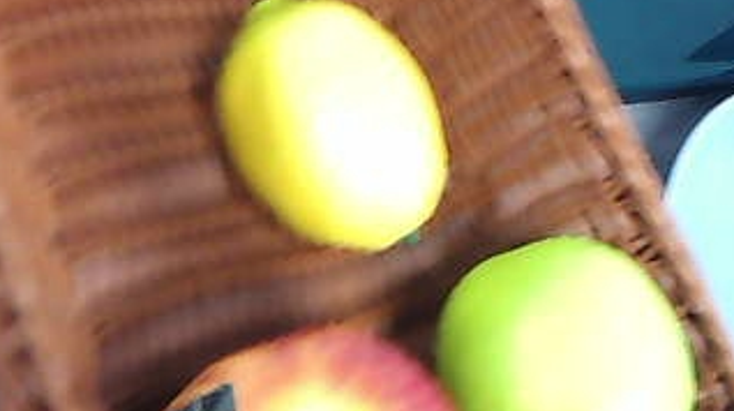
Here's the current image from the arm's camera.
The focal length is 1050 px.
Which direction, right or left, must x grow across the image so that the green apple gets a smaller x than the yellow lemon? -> left
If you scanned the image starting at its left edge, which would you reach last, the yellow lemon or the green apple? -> the green apple
